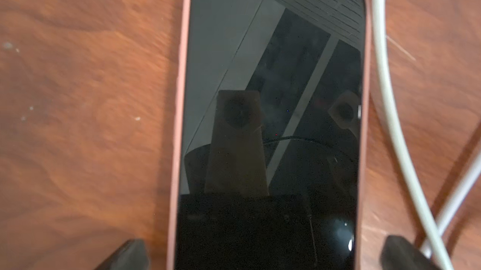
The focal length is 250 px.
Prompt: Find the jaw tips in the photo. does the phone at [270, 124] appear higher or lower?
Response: higher

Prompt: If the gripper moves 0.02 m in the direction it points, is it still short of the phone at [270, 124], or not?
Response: yes

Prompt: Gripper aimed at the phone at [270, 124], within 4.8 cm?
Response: yes

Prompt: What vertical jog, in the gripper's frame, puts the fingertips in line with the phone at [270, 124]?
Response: 0.030 m up

